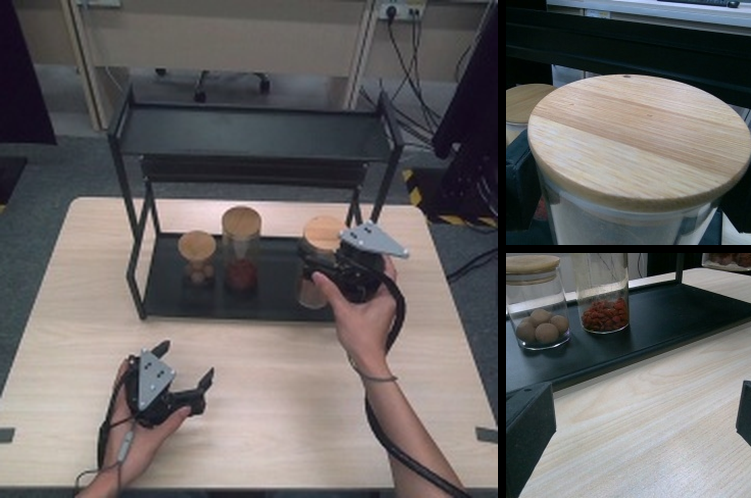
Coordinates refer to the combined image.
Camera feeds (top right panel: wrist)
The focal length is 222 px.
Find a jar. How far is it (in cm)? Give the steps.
Location: (640, 153)
Edges: (536, 159), (750, 159)
Size in pixels = 750 - 536 = 214 px
True size ≈ 5.7 cm
Distance from the camera = focal length · true size / size in pixels = 222 · 5.7 / 214 = 5.9 cm
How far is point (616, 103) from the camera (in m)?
0.080
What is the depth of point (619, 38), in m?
0.238
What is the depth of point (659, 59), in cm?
23.3
